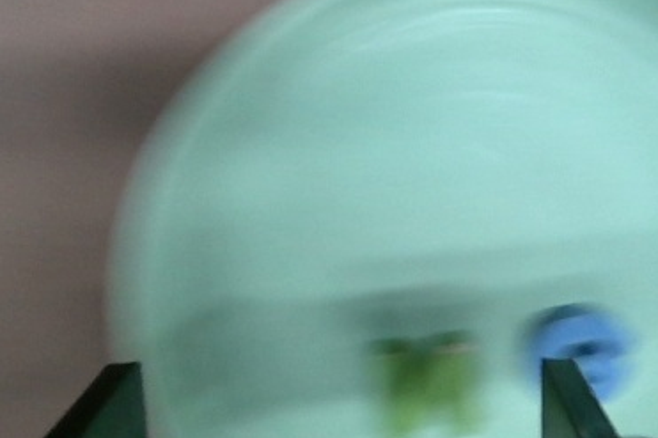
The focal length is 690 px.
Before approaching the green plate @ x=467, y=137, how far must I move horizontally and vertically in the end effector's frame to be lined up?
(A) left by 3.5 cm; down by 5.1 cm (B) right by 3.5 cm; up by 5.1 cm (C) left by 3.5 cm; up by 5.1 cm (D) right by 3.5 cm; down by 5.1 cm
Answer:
B
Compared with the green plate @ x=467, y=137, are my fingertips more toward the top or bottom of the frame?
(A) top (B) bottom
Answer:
B
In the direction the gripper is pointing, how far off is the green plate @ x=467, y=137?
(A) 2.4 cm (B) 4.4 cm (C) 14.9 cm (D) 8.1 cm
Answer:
B
